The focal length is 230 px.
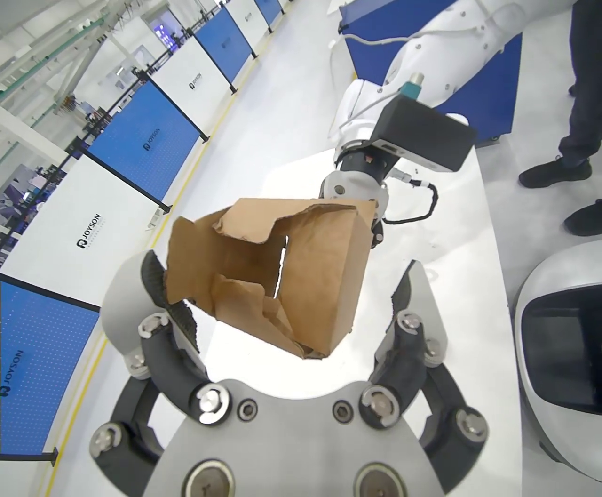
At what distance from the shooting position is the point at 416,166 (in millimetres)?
496

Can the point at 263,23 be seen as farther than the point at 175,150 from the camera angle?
Yes

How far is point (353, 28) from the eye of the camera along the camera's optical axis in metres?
0.803

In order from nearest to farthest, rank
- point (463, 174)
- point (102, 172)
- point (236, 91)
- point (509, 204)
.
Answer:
point (463, 174) → point (509, 204) → point (102, 172) → point (236, 91)

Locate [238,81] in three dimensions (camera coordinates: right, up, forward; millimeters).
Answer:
(-976, 3104, 3943)

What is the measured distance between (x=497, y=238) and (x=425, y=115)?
109.4 cm

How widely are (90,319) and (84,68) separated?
5707mm

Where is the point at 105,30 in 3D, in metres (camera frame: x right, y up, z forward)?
(-4.124, 4.892, 4.342)

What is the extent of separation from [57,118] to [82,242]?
14.956 feet

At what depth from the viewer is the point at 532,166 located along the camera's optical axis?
959 mm

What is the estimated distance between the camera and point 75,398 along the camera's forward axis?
1947mm

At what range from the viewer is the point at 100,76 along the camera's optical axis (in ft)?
14.969

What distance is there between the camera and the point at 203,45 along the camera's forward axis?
336.3cm

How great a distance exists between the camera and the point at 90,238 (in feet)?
7.246

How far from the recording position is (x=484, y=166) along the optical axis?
1.087 m

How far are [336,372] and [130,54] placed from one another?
724.3 centimetres

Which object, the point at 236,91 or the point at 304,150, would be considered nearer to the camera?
the point at 304,150

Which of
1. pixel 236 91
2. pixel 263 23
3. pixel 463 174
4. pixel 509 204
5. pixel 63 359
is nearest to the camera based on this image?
pixel 463 174

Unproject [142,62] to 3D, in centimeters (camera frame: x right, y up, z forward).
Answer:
(-342.1, 433.3, 475.6)

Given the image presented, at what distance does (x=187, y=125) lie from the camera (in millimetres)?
3169

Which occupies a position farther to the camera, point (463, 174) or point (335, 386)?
point (463, 174)

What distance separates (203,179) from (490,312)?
3.010m

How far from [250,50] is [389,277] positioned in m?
5.578
